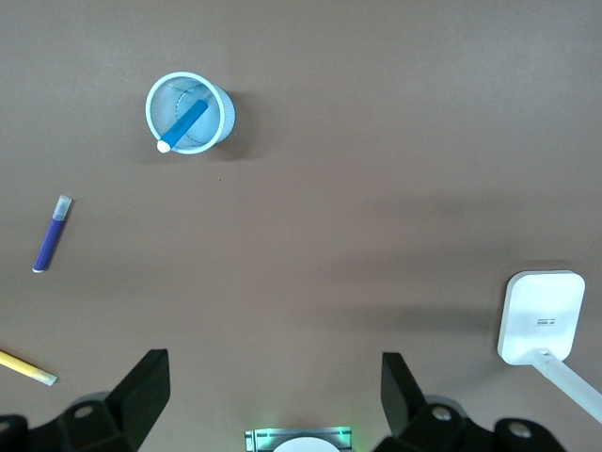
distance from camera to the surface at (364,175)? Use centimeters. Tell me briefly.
53.7 cm or so.
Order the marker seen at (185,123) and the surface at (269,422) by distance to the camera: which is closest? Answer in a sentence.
The nearer one is the marker seen at (185,123).
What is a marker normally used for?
It is used for writing or drawing.
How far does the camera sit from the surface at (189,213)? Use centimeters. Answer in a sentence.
The camera is 54.7 cm from the surface at (189,213).
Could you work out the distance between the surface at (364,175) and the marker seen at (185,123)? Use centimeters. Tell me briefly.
~25.7 cm
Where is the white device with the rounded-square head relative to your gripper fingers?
Next to the right finger
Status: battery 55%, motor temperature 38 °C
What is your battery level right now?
55%
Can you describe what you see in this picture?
Looking down past two black gripper fingers, I see a plain greyish-brown surface with a light blue cup holding a blue marker, a dark blue marker and a yellow one on the left, and a white device on the right.
